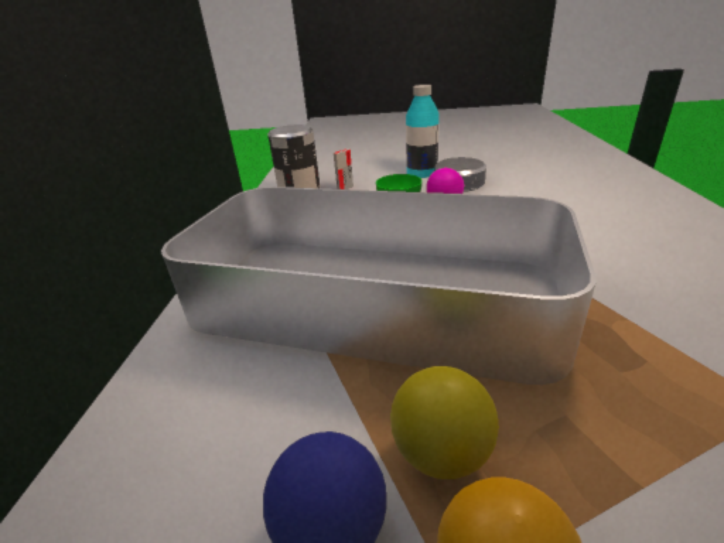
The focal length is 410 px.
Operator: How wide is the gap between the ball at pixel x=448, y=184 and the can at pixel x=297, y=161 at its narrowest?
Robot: about 19.1 cm
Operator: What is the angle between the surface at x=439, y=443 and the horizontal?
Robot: about 61°
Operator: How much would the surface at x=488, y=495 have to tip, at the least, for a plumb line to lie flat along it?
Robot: about 61°
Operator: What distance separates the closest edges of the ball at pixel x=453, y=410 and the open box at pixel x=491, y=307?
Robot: about 4.2 cm
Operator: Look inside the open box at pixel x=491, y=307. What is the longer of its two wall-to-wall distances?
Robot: about 36.9 cm
